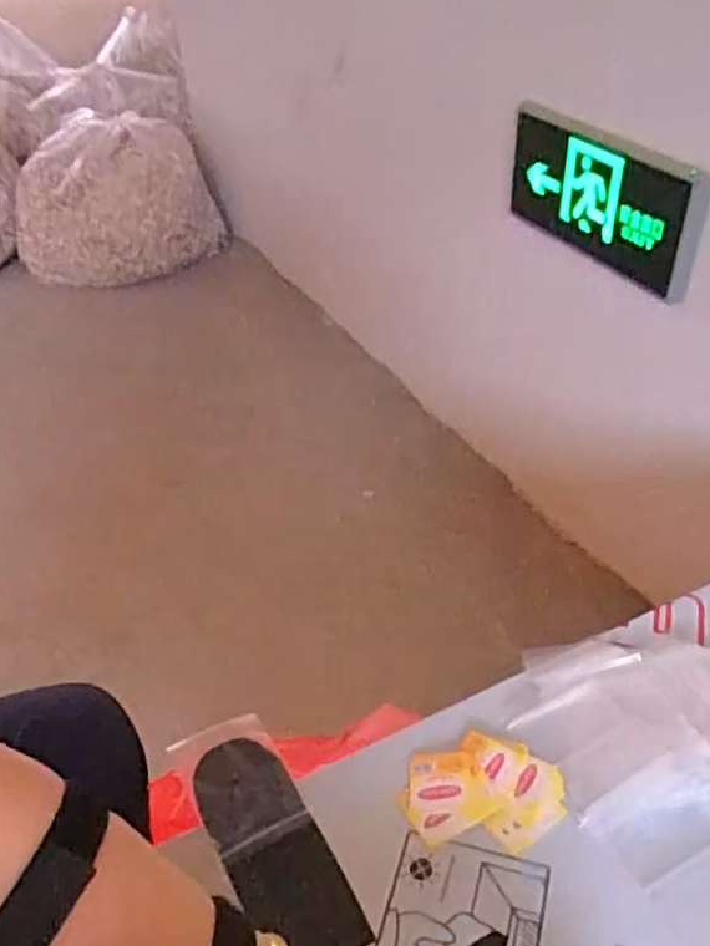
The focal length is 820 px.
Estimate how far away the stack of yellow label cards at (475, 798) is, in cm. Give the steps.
Edges: (403, 793), (565, 793)
Physical size ~ 10.7 cm
Size in pixels = 565 - 403 = 162 px
Distance = focal length * physical size / size in pixels = 820 * 10.7 / 162 = 54.2 cm
